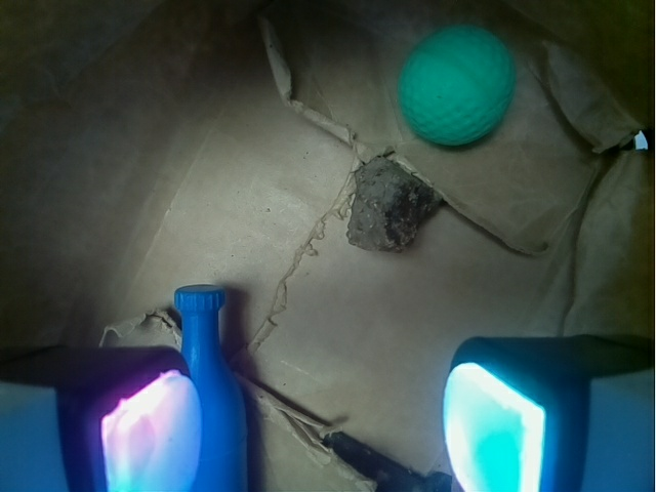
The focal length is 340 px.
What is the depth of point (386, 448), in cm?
13.7
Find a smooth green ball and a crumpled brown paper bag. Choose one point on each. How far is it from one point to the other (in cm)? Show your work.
Smooth green ball: pixel (457, 85), depth ≈ 10.6 cm
Crumpled brown paper bag: pixel (204, 204), depth ≈ 14.7 cm
Offset in the image plane ≈ 9.9 cm
Depth offset = 14.7 - 10.6 = 4.1 cm
Total distance = √(offset in the image plane² + depth offset²) = √(9.9² + 4.1²) = 10.7 cm
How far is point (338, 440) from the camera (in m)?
0.135
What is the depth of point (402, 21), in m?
0.132
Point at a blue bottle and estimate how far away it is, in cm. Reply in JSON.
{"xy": [212, 390], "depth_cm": 12.0}
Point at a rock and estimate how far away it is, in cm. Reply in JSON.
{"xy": [387, 204], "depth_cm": 10.7}
